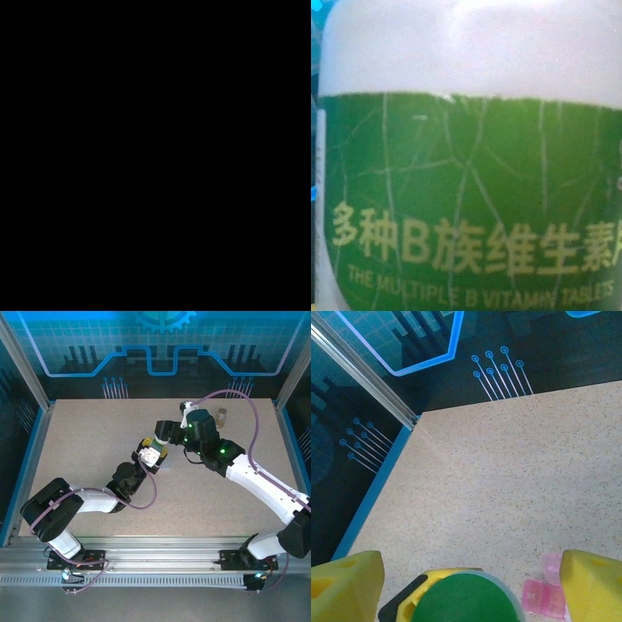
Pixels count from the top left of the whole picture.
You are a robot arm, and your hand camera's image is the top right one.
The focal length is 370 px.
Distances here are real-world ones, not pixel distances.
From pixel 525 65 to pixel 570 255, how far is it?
0.024m

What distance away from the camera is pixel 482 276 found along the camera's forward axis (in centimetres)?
4.4

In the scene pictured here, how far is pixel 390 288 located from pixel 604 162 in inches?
1.23

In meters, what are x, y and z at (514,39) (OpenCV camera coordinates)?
(0.005, -0.013, 0.044)

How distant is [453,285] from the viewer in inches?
1.72

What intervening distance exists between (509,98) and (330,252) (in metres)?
0.032

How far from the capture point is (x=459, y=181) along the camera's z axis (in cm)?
4.3

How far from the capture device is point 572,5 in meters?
0.045

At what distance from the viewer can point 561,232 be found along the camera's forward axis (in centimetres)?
4.5

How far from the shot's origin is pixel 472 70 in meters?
0.044

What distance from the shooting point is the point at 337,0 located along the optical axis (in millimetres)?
473

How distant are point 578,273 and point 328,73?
4.3 cm

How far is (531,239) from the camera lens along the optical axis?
0.144 ft

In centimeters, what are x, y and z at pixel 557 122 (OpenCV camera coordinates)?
(1.1, -0.4, 4.4)

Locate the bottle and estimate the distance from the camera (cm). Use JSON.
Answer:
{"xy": [480, 220], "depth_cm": 4.3}
